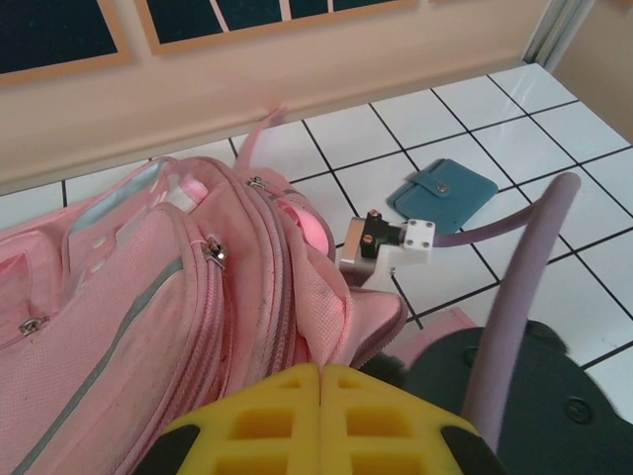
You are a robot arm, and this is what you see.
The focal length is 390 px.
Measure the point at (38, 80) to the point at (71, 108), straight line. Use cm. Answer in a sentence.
The vector from the point at (38, 80) to the point at (71, 108) has a length of 4.0 centimetres.
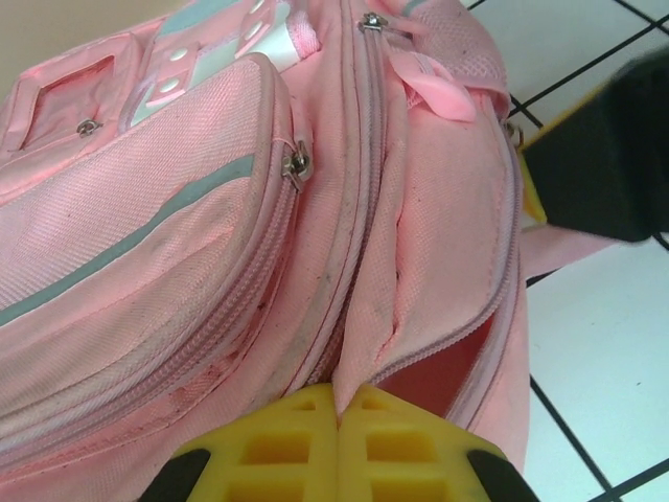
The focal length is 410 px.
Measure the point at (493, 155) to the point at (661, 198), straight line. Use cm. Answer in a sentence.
The vector from the point at (493, 155) to the point at (661, 198) has a length of 7.5 centimetres.
